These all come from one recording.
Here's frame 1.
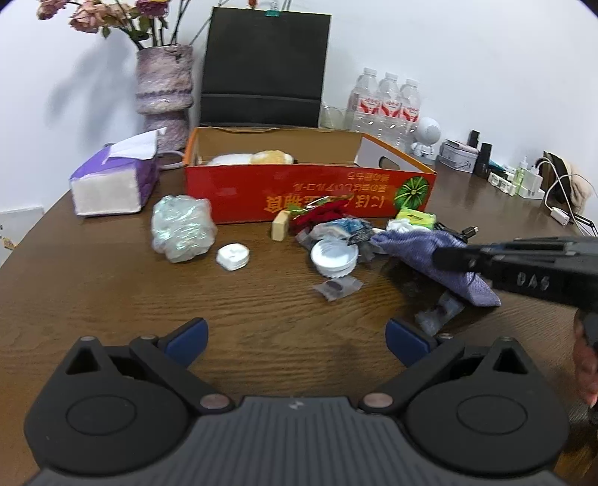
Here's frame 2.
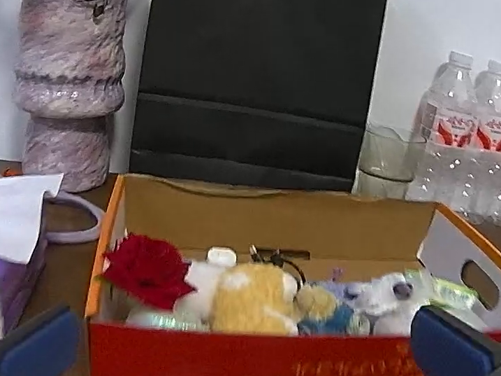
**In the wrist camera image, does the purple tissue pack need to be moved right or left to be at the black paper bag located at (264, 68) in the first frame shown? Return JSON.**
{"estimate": "right"}

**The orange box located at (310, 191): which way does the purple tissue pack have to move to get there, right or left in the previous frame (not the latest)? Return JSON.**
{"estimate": "right"}

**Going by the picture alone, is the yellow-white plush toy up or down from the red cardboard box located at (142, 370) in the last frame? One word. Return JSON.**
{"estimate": "up"}

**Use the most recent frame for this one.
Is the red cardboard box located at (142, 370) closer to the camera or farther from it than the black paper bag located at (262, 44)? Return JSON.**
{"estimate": "closer"}

